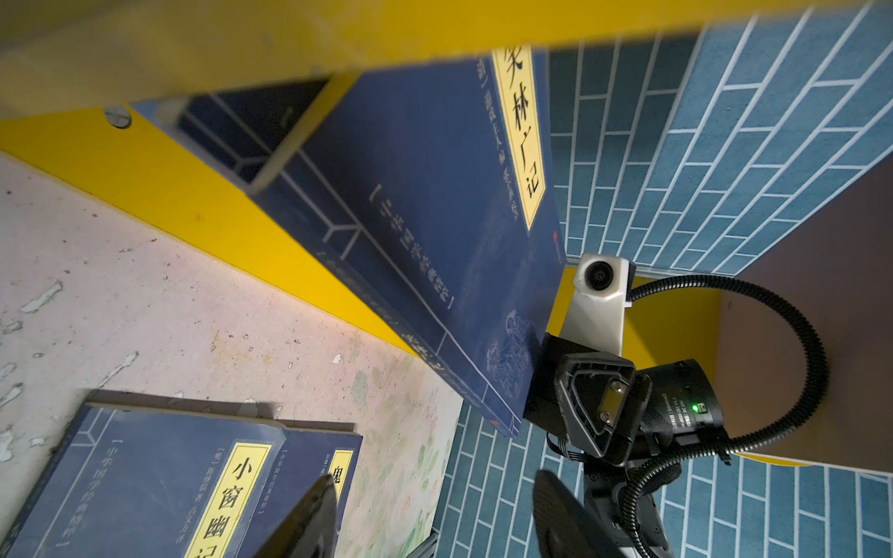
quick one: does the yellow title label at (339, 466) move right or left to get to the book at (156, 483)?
Left
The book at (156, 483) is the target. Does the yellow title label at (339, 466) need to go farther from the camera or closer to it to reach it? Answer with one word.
Closer
